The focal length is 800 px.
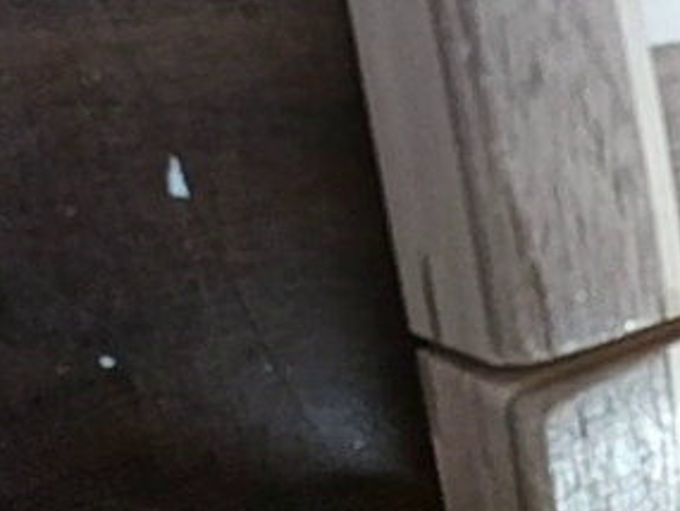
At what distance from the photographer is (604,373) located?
0.075 m

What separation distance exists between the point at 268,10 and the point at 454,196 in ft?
0.107

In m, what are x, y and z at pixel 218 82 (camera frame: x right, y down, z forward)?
(-0.014, -0.019, 0.087)

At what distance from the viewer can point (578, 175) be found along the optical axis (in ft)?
0.236

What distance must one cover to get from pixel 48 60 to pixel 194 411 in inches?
1.64

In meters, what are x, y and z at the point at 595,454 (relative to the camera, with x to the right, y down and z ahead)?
(0.025, 0.020, 0.075)

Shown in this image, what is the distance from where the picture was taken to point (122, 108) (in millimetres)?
84

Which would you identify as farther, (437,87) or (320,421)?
(320,421)

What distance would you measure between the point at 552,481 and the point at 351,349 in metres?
0.030

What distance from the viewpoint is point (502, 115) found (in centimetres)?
6.9

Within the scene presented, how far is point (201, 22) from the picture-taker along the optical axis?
86 millimetres

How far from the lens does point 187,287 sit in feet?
0.289

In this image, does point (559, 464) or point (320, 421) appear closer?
point (559, 464)

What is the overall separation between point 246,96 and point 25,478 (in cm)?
5.0

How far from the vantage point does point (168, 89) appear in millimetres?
86

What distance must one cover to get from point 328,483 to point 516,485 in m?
0.027

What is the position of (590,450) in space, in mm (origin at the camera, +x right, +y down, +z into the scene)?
(24, 19, 75)

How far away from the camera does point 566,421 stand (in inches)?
2.89

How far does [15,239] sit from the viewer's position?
0.082m
